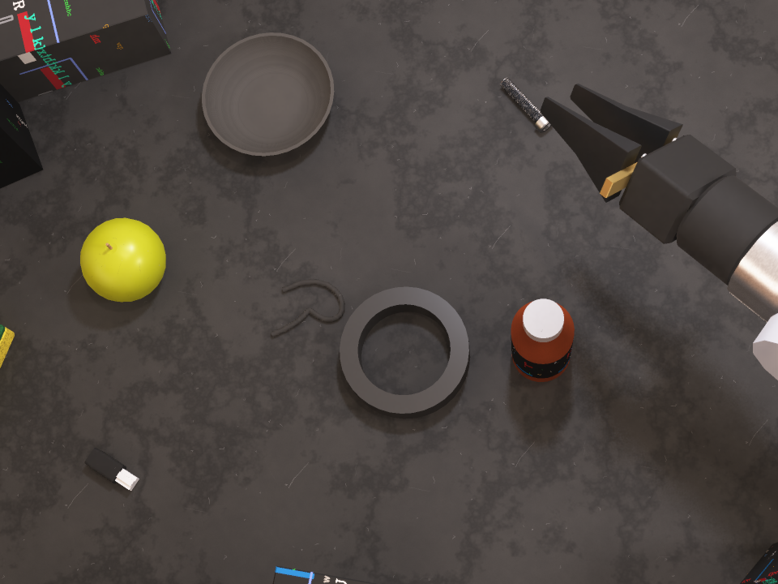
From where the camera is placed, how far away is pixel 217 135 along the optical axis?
41.88 inches

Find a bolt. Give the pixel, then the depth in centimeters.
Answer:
(526, 105), 106.1 centimeters

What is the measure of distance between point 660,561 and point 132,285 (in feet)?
1.57

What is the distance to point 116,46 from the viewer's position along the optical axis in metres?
1.08

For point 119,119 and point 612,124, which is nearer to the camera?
point 612,124

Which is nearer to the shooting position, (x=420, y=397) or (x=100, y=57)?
(x=420, y=397)

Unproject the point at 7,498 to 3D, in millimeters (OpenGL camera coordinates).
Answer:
(-319, -172, -1025)

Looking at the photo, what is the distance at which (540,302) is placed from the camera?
90.6 centimetres

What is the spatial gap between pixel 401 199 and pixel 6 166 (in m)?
0.35

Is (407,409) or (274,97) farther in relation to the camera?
(274,97)

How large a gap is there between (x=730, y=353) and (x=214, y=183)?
464 millimetres

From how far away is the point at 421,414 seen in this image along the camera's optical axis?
100.0cm

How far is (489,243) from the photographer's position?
104.2 cm

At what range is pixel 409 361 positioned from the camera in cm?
102.1

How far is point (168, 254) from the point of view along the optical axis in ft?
3.51

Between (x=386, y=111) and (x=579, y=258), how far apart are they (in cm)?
21.5

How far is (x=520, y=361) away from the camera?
3.161 ft

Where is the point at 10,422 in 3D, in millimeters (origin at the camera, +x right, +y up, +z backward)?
(-321, -111, -1043)
